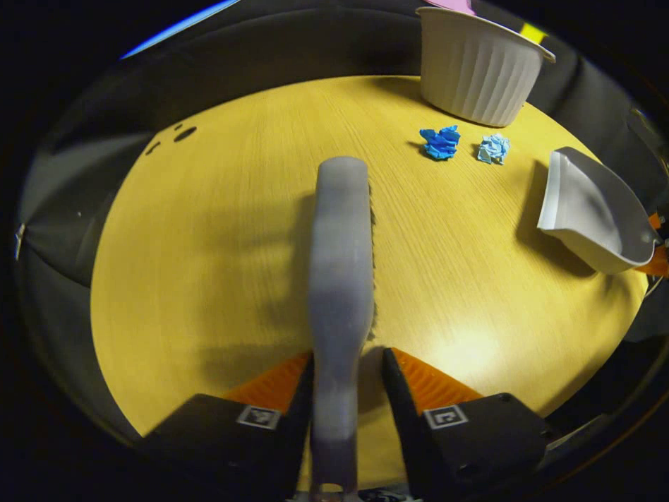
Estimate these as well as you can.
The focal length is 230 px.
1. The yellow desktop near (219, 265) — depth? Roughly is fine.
Roughly 7 in.
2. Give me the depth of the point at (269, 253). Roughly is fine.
Roughly 7 in from the viewpoint.
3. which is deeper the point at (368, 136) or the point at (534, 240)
That would be the point at (368, 136).
